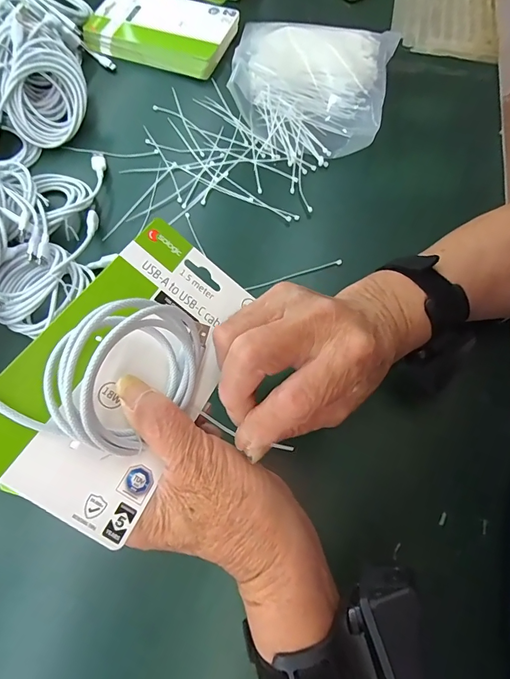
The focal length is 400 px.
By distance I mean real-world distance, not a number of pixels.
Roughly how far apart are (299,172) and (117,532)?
37.0cm

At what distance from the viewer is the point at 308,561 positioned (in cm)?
22.3

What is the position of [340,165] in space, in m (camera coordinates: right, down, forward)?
(0.090, -0.186, 0.423)

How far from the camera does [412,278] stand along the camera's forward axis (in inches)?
11.42

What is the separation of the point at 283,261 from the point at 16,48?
1.127 feet

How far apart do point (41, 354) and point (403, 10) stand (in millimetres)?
599

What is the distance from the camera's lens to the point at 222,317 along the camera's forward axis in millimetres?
279

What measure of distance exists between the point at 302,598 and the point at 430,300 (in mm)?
201

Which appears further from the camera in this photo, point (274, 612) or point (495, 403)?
point (495, 403)

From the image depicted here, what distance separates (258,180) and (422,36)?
0.295 meters

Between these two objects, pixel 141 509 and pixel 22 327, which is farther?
pixel 22 327

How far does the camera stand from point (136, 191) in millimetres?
428

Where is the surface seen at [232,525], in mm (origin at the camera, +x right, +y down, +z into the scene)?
(-12, 96, 213)

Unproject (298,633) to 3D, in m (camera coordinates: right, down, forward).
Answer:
(0.022, 0.148, 0.211)

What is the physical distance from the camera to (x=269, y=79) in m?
0.440

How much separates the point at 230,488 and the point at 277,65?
44.6 cm

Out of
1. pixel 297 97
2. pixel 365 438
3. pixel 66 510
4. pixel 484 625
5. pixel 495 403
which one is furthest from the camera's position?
pixel 297 97

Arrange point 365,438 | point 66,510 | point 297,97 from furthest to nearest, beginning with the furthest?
point 297,97 > point 365,438 > point 66,510

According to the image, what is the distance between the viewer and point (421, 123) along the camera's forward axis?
0.439 metres

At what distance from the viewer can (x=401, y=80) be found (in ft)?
1.510

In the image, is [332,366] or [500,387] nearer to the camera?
[332,366]

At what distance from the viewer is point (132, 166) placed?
433 millimetres

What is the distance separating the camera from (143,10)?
1.589ft
